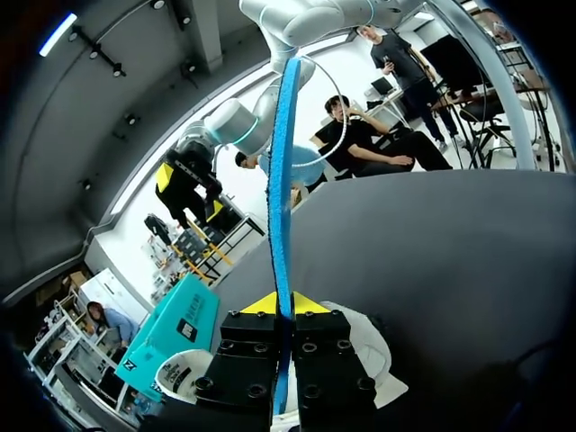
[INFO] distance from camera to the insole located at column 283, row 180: 7.3 centimeters.
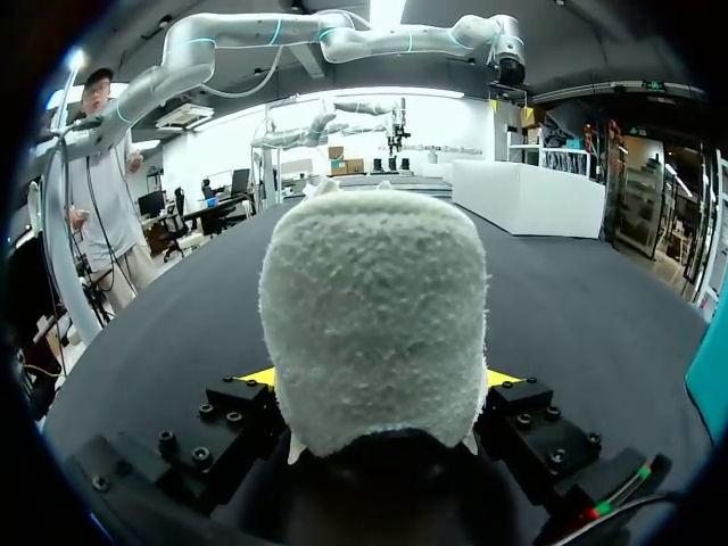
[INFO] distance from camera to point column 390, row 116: 140.9 centimeters.
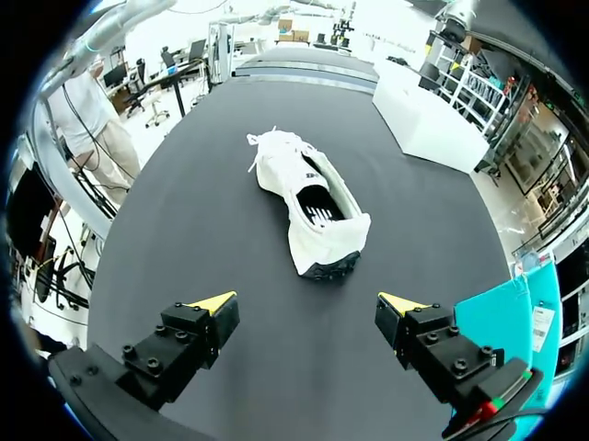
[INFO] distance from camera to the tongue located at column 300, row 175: 23.3 centimeters.
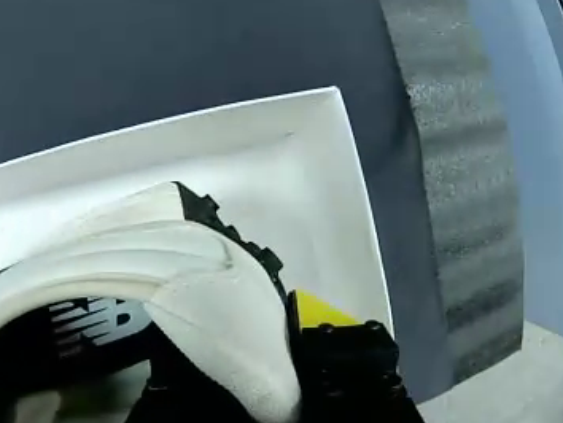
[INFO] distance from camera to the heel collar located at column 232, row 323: 8.1 centimeters.
